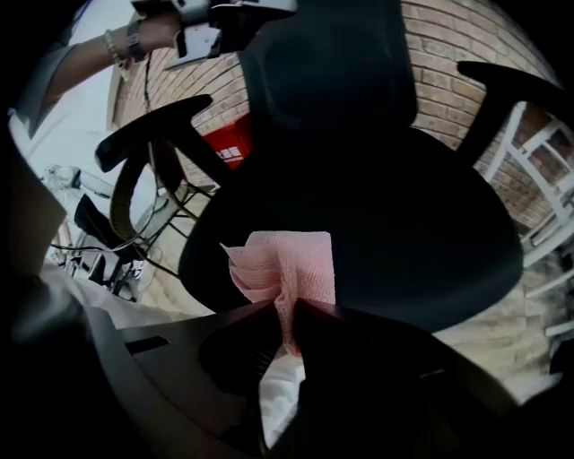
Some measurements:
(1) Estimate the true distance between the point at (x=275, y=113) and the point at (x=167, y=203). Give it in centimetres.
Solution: 62.0 centimetres.
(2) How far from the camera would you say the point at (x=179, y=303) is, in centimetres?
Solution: 67.5 centimetres.
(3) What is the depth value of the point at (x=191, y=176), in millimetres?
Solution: 1149 millimetres.
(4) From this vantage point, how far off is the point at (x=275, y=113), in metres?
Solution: 0.312 metres.
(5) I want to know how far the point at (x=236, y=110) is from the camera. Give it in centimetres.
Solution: 54.8 centimetres.
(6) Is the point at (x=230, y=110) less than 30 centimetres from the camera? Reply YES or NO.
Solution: NO.
